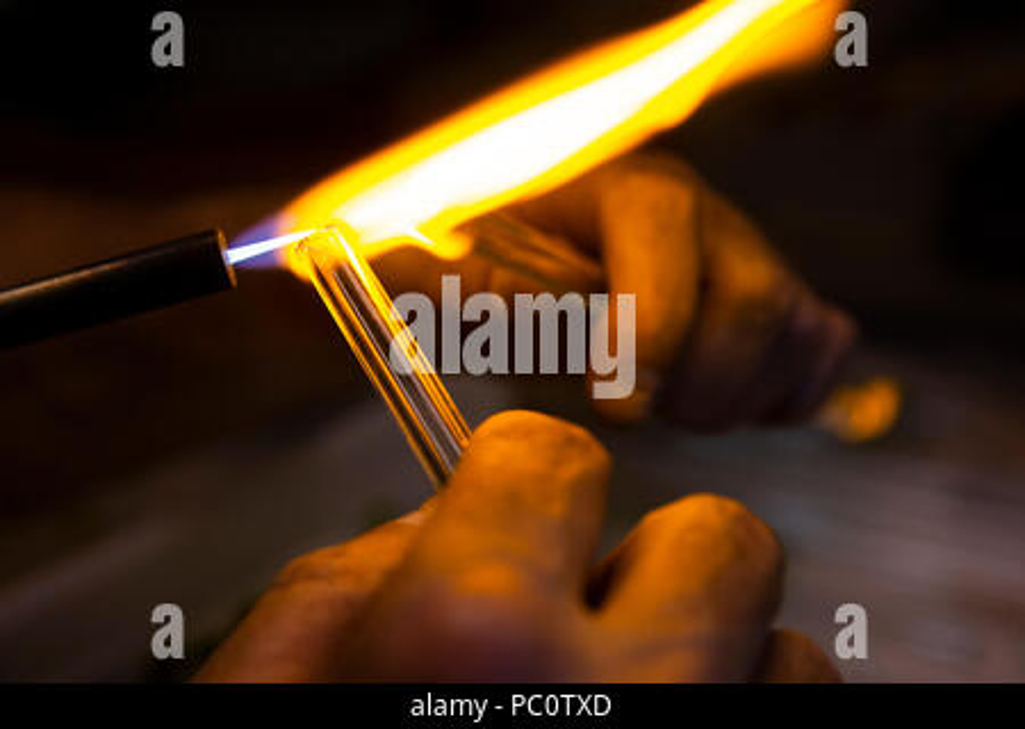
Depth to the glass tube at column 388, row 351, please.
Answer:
approximately 156 mm
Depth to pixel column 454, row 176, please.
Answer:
approximately 176 mm
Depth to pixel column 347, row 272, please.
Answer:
approximately 154 mm
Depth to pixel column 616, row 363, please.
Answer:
approximately 225 mm
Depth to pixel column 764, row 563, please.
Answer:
approximately 147 mm
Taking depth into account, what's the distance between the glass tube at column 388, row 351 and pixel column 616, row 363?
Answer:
approximately 82 mm
